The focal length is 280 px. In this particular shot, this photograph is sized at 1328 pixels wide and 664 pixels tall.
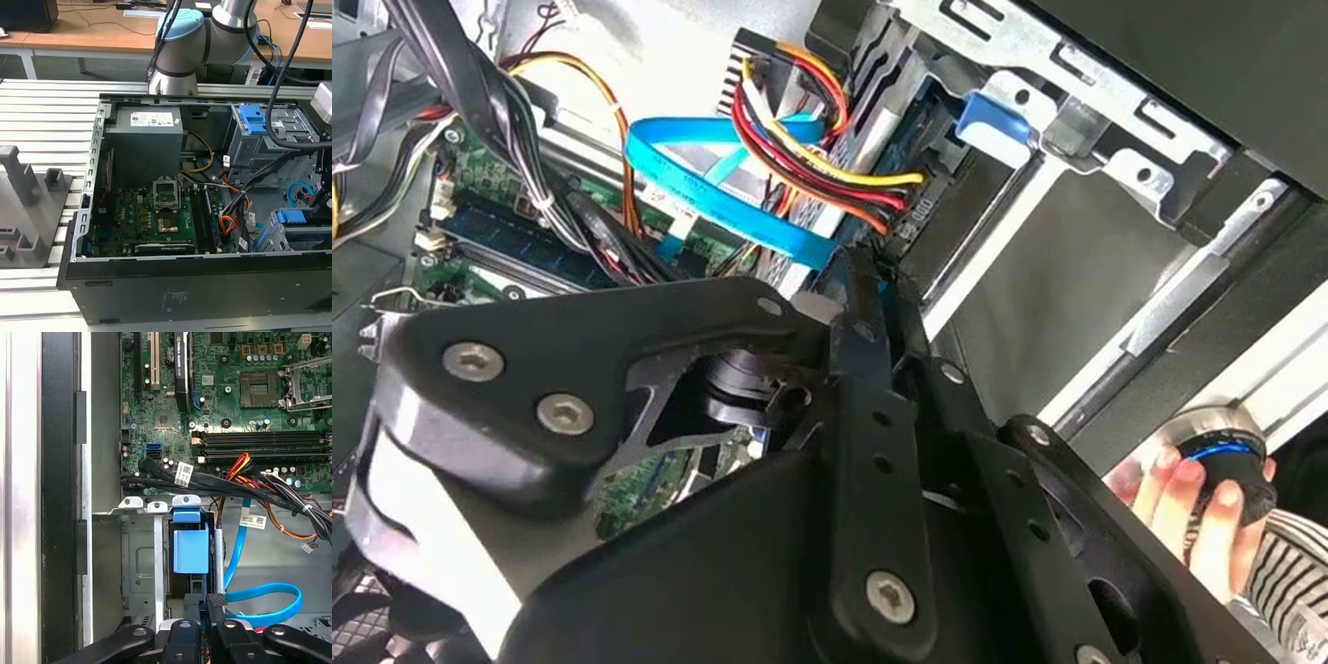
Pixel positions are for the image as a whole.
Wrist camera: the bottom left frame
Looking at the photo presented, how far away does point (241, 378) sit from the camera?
30.9 centimetres

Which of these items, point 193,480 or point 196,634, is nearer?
point 196,634

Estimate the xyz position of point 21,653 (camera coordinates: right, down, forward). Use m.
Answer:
(-0.173, 0.187, 0.338)

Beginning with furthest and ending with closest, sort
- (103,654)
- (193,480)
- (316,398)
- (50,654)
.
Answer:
(316,398)
(193,480)
(50,654)
(103,654)

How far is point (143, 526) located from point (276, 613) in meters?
0.192

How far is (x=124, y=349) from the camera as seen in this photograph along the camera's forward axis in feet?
1.067

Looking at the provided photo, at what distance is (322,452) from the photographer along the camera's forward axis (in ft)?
0.925

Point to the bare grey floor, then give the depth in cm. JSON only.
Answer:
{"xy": [276, 561], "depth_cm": 31.0}

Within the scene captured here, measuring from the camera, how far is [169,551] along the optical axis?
17.1 centimetres

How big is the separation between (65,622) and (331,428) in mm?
317

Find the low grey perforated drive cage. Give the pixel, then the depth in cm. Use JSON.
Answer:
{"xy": [139, 567], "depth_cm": 32.3}

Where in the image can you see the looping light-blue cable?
[293,592]

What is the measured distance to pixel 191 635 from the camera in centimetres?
10.4

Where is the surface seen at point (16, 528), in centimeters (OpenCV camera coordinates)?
(-18.3, 3.8, 34.7)

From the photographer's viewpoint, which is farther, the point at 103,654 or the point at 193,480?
the point at 193,480

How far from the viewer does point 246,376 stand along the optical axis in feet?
1.014

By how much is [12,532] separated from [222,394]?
0.303 m

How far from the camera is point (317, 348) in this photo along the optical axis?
0.986 ft

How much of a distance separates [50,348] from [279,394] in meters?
0.243

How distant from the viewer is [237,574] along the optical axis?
315 millimetres
